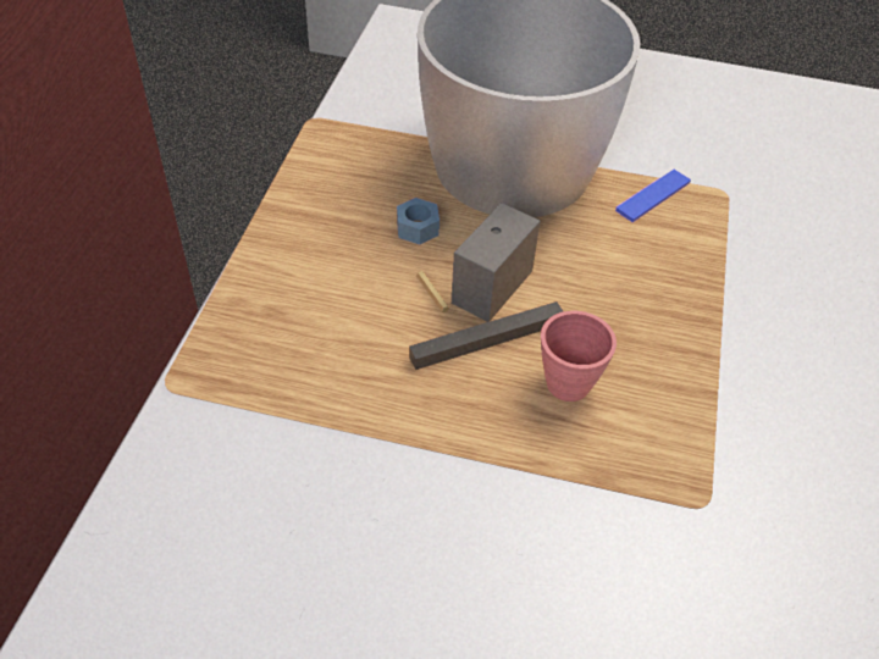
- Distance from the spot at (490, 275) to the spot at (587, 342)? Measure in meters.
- around 0.081 meters
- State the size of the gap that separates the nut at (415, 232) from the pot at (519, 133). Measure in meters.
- around 0.025 meters
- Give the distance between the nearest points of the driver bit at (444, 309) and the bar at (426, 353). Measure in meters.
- around 0.029 meters
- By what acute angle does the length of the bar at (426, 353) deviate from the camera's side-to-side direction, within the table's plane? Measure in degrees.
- around 23 deg
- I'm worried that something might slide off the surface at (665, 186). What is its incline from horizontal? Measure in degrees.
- around 1 deg
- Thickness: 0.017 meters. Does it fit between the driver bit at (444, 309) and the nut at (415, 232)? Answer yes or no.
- yes
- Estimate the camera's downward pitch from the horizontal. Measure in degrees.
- around 49 deg
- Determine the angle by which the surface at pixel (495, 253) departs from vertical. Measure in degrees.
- around 90 deg
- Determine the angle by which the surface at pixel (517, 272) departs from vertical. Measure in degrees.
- around 0 deg
